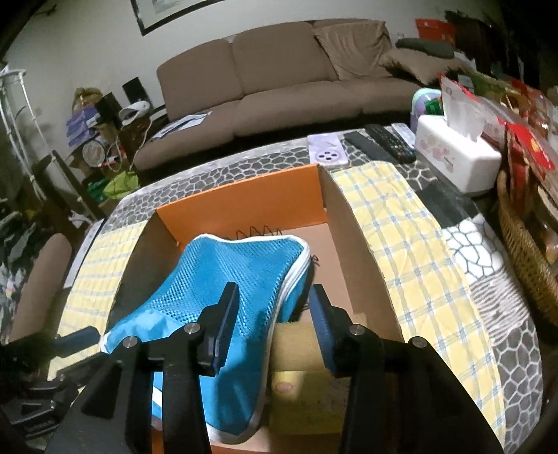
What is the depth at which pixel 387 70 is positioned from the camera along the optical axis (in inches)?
37.63

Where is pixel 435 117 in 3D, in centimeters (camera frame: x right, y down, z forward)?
(31.2, -21.9, 28.1)

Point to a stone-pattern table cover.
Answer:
(488, 297)

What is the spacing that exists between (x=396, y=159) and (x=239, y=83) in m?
1.271

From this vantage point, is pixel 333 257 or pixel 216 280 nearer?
pixel 216 280

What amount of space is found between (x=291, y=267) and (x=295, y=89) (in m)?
1.180

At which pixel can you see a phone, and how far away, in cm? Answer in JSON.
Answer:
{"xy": [327, 153], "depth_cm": 41.7}

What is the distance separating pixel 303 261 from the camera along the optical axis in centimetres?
20.6

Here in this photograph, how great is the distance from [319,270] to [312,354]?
12.7 cm

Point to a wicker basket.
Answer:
(523, 251)

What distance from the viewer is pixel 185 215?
0.920 feet

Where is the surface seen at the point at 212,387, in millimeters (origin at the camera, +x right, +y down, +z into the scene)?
(-41, 104, 113)

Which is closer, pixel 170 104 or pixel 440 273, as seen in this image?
pixel 440 273

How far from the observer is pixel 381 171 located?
338 millimetres

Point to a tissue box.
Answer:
(457, 161)

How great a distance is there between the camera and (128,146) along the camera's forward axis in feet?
3.153

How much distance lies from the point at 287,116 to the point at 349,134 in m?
0.502

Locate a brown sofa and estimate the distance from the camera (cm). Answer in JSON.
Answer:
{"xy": [279, 73], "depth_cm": 113.0}

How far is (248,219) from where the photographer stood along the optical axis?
288 mm

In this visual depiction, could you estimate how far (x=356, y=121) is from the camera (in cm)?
86.6

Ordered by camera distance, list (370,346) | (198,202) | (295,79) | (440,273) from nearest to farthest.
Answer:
(370,346) < (440,273) < (198,202) < (295,79)

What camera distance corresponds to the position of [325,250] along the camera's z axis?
0.267 meters
